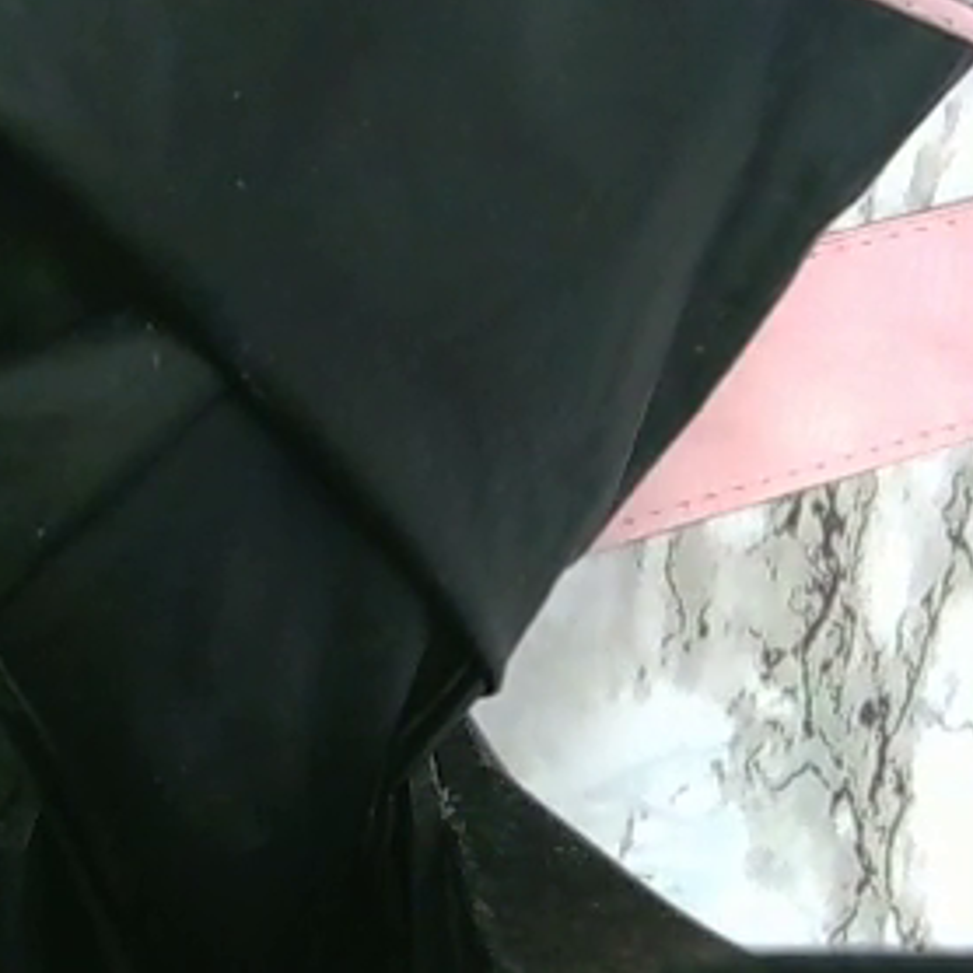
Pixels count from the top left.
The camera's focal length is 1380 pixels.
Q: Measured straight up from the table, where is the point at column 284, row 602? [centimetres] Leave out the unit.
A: 6.9
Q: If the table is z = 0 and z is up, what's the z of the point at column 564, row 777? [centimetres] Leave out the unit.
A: 0.0
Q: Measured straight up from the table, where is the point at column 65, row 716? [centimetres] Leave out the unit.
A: 7.2
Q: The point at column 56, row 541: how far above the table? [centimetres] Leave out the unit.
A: 7.4
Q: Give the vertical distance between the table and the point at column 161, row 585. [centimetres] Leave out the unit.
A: 7.2
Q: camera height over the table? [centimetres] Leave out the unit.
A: 15.7
